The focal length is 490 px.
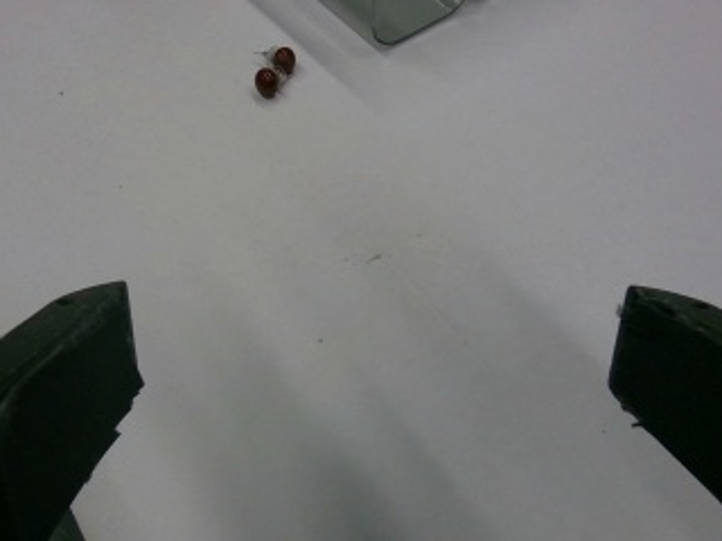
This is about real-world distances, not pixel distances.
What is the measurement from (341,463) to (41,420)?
3.94 inches

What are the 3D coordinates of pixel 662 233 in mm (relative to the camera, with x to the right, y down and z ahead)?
(110, -14, 186)

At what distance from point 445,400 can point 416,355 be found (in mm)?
17

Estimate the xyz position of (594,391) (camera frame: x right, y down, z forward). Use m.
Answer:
(0.073, 0.038, 0.158)

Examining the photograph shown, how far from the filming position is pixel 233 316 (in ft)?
0.540

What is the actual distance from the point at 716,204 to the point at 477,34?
0.407ft

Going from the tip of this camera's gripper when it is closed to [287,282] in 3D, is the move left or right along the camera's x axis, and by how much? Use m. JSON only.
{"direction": "left", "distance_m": 0.028}

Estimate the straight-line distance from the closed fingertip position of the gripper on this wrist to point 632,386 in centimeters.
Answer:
5.4

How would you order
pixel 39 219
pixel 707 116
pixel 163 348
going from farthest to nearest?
pixel 707 116
pixel 39 219
pixel 163 348

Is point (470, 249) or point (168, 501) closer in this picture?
point (168, 501)

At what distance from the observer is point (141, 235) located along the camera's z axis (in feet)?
0.583

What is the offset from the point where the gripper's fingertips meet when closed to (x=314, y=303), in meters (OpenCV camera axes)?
(-0.018, 0.005, 0.055)

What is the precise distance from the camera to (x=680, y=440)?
8.2cm

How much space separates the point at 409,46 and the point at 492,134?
0.062 m

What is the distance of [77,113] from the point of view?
0.671 ft

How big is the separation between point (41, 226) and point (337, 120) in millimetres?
124

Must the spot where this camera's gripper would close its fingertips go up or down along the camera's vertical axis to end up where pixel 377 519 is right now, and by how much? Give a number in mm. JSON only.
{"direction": "down", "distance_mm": 64}

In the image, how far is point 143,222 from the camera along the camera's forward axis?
0.180 meters

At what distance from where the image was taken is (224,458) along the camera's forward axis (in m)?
0.144

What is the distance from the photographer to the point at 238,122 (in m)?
0.205

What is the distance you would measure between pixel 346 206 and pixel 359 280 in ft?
0.104

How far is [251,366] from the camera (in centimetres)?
15.7

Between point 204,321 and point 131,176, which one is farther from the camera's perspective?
point 131,176

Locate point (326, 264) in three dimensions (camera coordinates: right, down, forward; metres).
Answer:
(-0.013, -0.002, 0.175)

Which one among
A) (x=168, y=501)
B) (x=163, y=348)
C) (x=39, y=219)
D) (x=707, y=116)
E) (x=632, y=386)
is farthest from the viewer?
(x=707, y=116)

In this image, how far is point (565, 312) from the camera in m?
0.170
